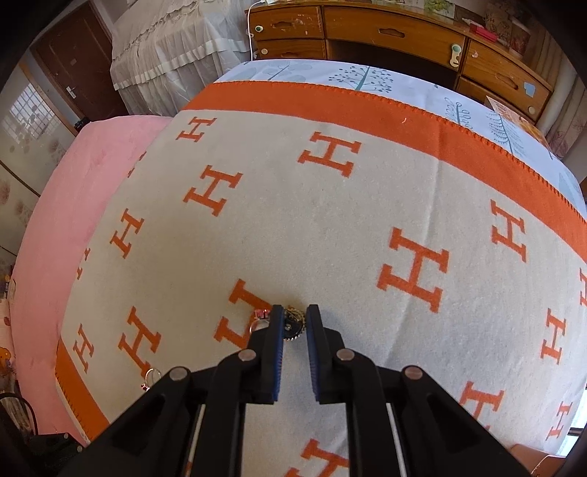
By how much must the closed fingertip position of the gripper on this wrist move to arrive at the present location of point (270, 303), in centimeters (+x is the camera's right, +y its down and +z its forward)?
(-1.6, -0.5, 0.9)

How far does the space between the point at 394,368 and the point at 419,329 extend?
0.028m

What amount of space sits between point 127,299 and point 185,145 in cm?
17.8

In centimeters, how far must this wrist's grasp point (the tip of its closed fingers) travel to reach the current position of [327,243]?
5.1

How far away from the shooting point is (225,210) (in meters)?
0.170

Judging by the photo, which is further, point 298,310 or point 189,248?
point 189,248

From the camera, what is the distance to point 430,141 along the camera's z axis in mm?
164

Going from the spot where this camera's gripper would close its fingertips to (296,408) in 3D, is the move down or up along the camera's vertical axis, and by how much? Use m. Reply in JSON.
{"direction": "down", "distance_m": 0.057}

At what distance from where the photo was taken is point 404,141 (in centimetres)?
16.8

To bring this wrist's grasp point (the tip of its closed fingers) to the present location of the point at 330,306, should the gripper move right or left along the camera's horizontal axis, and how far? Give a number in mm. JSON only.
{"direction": "right", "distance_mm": 21}

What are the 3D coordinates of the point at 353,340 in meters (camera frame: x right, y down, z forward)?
(0.035, 0.052, 0.122)

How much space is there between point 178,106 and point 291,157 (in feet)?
4.682

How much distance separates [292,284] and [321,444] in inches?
4.24

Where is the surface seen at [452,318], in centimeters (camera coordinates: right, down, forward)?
(10.2, 4.2, 11.4)

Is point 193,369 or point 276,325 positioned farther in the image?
point 193,369

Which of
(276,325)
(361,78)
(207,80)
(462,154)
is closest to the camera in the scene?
(276,325)

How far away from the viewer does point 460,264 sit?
0.124 meters

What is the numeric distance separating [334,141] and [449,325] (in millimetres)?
170

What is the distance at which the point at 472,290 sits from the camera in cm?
11.6

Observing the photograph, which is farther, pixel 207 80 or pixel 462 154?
pixel 207 80

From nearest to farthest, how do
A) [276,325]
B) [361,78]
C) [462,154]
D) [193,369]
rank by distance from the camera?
[276,325] < [193,369] < [462,154] < [361,78]

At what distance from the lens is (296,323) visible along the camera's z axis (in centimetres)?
12.6

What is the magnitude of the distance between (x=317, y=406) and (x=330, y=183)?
15.4cm

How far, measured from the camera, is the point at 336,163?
0.168 m

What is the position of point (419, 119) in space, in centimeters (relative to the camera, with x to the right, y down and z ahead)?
(13.1, -13.9, 17.6)

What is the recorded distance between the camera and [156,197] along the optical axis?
0.193 metres

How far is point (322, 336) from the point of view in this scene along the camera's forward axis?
3.61 inches
